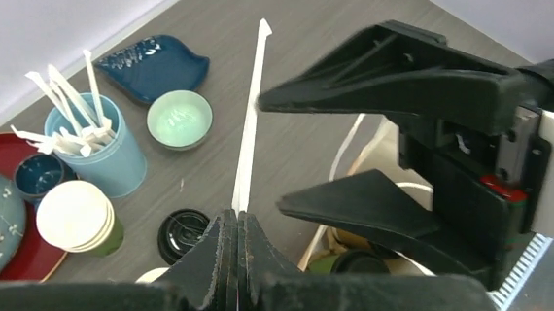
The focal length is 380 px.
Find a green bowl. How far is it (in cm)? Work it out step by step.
Location: (181, 114)
Opposite edges: (147, 120), (212, 120)
Size in the image = 212 − 147 = 65 px
True size ≈ 11.0 cm
Distance from the camera = focal length × true size ÷ size in the image = 380 × 11.0 ÷ 65 = 64.3 cm
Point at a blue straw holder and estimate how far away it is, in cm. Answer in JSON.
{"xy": [117, 167], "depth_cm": 56.7}
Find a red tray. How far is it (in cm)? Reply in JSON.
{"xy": [0, 153], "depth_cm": 67.5}
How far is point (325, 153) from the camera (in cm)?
68.1
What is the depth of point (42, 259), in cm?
59.7
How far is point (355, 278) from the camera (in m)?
0.035
